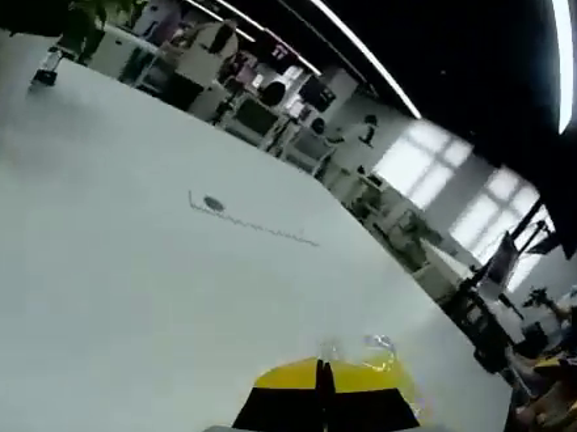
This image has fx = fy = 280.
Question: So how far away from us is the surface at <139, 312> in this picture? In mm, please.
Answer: 206 mm

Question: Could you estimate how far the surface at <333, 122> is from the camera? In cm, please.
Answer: 677.9 cm

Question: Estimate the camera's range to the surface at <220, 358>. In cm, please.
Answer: 21.9 cm

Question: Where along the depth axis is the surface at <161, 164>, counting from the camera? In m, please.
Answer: 0.460 m

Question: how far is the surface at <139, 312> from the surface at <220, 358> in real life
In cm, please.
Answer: 8.2 cm

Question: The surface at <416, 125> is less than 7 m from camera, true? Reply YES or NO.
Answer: YES

